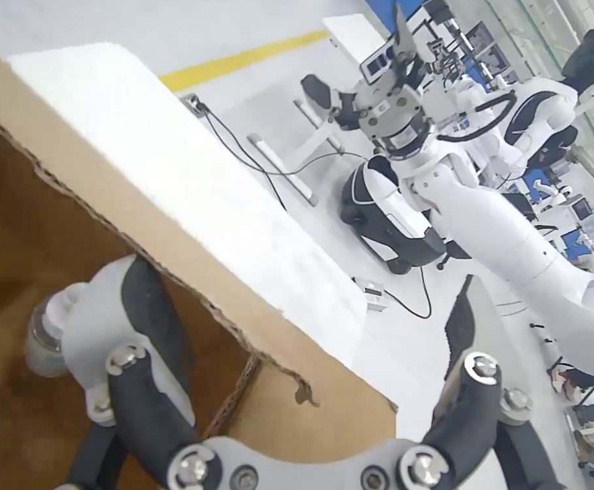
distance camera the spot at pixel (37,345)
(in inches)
Estimated at 7.5 in.

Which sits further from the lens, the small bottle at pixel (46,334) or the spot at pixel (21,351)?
That would be the spot at pixel (21,351).

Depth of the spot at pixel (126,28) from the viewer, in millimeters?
It's roughly 1503 mm from the lens.

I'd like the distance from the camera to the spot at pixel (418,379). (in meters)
Its depth is about 1.615 m.

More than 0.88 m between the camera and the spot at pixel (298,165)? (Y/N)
Y.

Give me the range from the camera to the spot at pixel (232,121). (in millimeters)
Estimated at 1690 mm.

